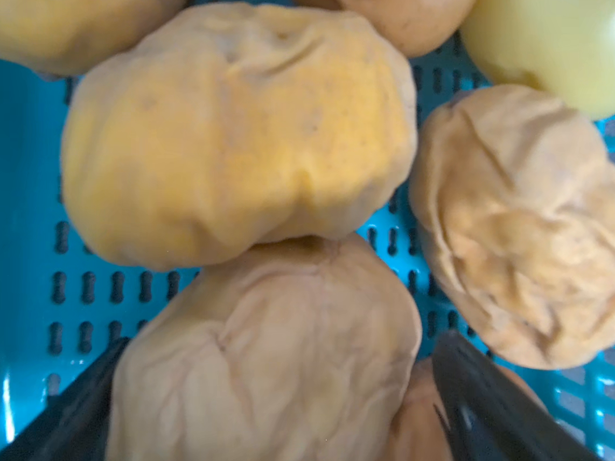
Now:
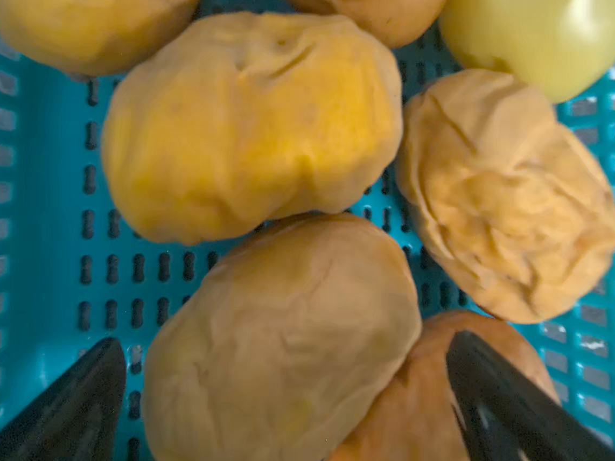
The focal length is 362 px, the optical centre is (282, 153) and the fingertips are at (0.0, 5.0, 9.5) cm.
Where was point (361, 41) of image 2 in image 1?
[375, 41]
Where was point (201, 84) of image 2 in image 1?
[182, 77]
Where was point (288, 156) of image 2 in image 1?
[284, 170]
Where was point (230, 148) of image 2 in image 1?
[213, 157]
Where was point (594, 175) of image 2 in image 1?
out of view
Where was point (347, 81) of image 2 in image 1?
[358, 84]
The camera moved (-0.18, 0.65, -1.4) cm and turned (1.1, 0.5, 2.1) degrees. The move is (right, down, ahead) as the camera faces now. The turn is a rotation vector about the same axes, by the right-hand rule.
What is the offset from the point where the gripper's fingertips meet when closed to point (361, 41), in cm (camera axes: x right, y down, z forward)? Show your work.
Match in image 1: (375, 41)
Lens distortion: small, but non-square pixels can throw off triangulation
Depth by eye ≈ 9.2 cm
Right of the camera ≈ 2.0 cm
Down from the camera ≈ -2.7 cm
From the fingertips = (right, down, depth) − fingertips = (2.0, -2.7, 9.2) − (0.0, 5.0, 9.5) = (2.0, -7.7, -0.3) cm
Is that point where the fingertips would close? no
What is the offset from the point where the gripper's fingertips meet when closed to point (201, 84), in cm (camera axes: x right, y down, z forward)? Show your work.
Match in image 1: (182, 77)
Lens distortion: small
With the camera's turn undone = (182, 77) rotated by (-1.1, -0.5, -2.1) degrees = (176, 88)
Parallax in x = 176 − 201 = -25 px
Pixels from centre = 176 − 282 = -106 px
Depth = (focal length × move right − pixels from centre × move ahead) ÷ parallax = (362 × (-0.18) − (-106) × (-1.4)) ÷ (-25) = (-65.16 − 148.4) ÷ (-25) = -213.56 ÷ (-25) = 8.5 cm
Right of the camera = (x − centre x) × depth ÷ focal length = (201 − 282) × 8.5 ÷ 362 = -1.9 cm
Down from the camera = (y − centre y) × depth ÷ focal length = (84 − 153) × 8.5 ÷ 362 = -1.6 cm
From the fingertips = (right, down, depth) − fingertips = (-1.9, -1.6, 8.5) − (0.0, 5.0, 9.5) = (-1.9, -6.6, -1.0) cm
Is that point where the fingertips would close? no
